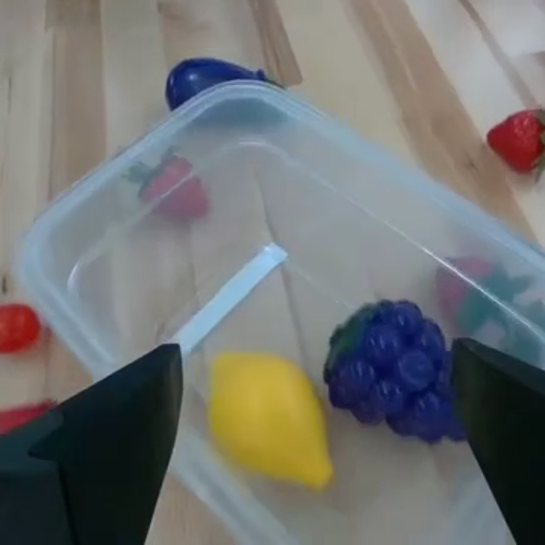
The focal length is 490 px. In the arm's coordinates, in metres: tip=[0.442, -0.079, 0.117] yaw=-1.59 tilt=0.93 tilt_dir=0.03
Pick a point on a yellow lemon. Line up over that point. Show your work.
Yellow lemon: at (264, 417)
Spot straight below the gripper: (311, 454)
Error right in the image ≈ -0.017 m
Error up in the image ≈ 0.013 m
Image right, in the arm's axes = (cos(yaw), sin(yaw)) = (cos(-1.59), sin(-1.59)) = (-0.019, -1.000)
Image up, in the arm's axes = (-sin(yaw), cos(yaw)) = (1.000, -0.019)
Move = error right · image right + error up · image up = -0.017 · (-0.019, -1.000) + 0.013 · (1.000, -0.019) = (0.013, 0.017) m
Target = tip + move = (0.442, -0.079) + (0.013, 0.017) = (0.455, -0.062) m
Distance to move = √(0.013² + 0.017²) = 0.021 m
Lined up before the move (within 0.02 m)? 0.021 ≥ 0.02, so no
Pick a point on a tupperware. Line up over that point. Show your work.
Tupperware: at (491, 288)
Spot straight below the gripper: (311, 454)
Error right in the image ≈ 0.065 m
Error up in the image ≈ 0.048 m
Image right, in the arm's axes = (cos(yaw), sin(yaw)) = (cos(-1.59), sin(-1.59)) = (-0.019, -1.000)
Image up, in the arm's axes = (-sin(yaw), cos(yaw)) = (1.000, -0.019)
Move = error right · image right + error up · image up = 0.065 · (-0.019, -1.000) + 0.048 · (1.000, -0.019) = (0.047, -0.066) m
Target = tip + move = (0.442, -0.079) + (0.047, -0.066) = (0.489, -0.145) m
Distance to move = √(0.047² + (-0.066)²) = 0.081 m
Lined up before the move (within 0.02 m)? 0.081 ≥ 0.02, so no
